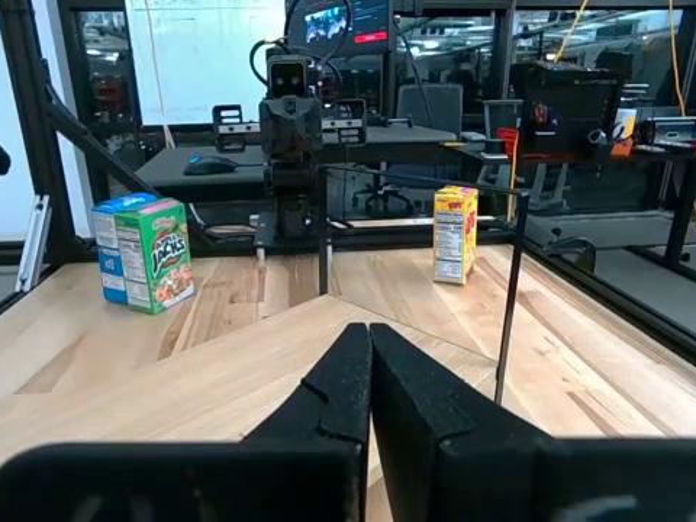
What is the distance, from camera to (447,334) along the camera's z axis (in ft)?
1.674

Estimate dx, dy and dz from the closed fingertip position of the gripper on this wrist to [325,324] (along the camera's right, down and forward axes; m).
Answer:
(-0.027, 0.039, 0.322)

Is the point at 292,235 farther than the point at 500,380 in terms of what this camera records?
Yes

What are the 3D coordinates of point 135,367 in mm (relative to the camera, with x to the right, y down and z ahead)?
(-205, 102, 441)

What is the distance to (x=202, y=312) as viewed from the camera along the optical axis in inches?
21.89

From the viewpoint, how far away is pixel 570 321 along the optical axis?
1.778 ft

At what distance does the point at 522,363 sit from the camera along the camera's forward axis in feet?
1.492

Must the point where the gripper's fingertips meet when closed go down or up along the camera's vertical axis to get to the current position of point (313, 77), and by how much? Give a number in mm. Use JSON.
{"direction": "up", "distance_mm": 251}

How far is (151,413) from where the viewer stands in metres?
0.310

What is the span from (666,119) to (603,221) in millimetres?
1612

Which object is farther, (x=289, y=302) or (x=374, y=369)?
(x=289, y=302)

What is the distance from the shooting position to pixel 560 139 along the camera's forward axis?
2.389 meters

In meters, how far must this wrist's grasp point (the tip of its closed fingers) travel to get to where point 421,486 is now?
0.046

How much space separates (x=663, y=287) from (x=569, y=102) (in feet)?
4.557

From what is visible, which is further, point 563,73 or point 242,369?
point 563,73

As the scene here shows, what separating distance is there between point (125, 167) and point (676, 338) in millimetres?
736

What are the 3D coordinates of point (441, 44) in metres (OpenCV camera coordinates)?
(0.715, -1.671, 3.631)

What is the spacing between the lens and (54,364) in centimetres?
44.2

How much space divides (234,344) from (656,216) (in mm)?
4998

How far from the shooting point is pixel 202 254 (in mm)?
745

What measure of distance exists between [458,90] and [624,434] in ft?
11.547

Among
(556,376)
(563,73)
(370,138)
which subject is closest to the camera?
(556,376)

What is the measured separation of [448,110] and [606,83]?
1321 mm

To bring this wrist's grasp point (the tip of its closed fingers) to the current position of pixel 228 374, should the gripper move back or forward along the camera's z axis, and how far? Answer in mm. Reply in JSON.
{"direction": "forward", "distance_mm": 249}

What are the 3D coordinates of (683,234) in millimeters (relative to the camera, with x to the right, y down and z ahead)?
(2261, -181, 3232)

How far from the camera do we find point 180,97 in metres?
3.309

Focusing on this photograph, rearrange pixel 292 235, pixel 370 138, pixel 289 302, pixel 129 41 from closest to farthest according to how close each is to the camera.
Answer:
pixel 289 302, pixel 292 235, pixel 370 138, pixel 129 41
